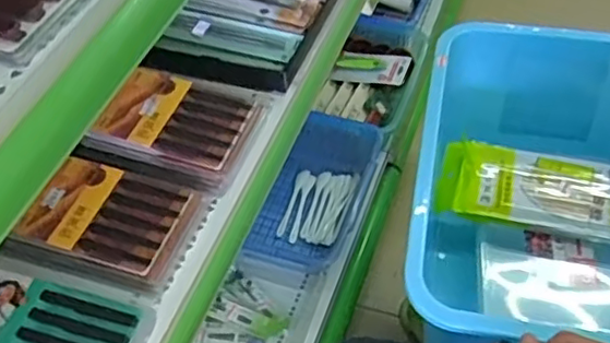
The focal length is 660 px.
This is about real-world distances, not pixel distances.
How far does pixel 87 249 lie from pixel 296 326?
46.4 centimetres

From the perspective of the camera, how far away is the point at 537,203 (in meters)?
0.920

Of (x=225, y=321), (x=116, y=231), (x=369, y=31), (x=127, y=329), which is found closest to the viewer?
(x=127, y=329)

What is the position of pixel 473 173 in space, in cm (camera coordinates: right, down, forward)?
(24.8, 0.3, 95.6)

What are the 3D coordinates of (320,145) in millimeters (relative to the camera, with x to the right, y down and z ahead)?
(28, -47, 1198)

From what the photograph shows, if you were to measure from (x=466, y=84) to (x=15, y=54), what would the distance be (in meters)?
0.771

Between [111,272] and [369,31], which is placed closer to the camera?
[111,272]

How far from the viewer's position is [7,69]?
40.8 centimetres

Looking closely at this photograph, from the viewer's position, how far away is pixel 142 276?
0.663m

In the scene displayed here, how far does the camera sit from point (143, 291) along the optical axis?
66.8cm

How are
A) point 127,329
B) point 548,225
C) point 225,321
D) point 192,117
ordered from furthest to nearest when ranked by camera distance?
point 225,321
point 548,225
point 192,117
point 127,329

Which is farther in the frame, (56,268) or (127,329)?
(56,268)

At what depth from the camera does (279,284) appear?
1.097 m

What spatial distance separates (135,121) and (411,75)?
748mm

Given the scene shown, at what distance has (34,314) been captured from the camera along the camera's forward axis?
635mm

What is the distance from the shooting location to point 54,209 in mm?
707

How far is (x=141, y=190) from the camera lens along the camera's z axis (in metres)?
0.720

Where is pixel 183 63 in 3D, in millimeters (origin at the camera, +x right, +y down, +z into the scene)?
(-160, -143, 882)

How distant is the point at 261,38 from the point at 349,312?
1.937 ft

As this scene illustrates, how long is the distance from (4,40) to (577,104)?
2.870 feet

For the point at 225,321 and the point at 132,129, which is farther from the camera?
the point at 225,321

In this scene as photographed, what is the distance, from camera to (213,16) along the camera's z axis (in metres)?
0.884

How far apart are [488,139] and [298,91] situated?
0.430m
